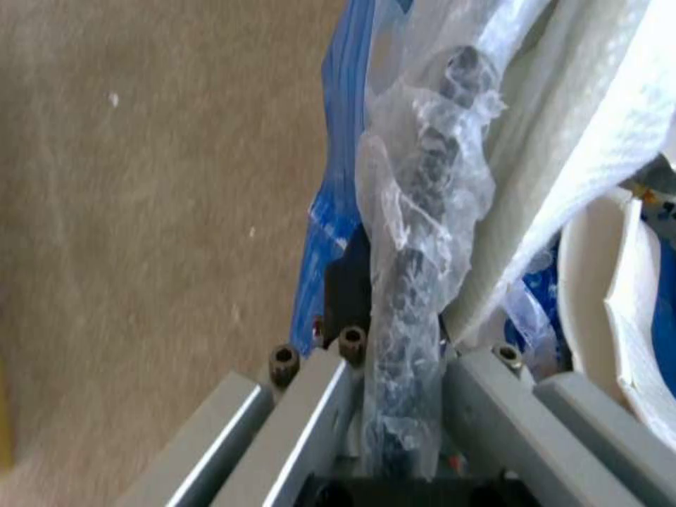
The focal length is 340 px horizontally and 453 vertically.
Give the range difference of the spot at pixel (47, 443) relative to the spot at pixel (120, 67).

-0.103 m

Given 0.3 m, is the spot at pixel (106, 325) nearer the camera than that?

no

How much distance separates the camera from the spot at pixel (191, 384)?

0.390 m

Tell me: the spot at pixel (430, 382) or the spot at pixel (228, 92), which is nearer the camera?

the spot at pixel (430, 382)

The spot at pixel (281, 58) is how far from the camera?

0.490 m

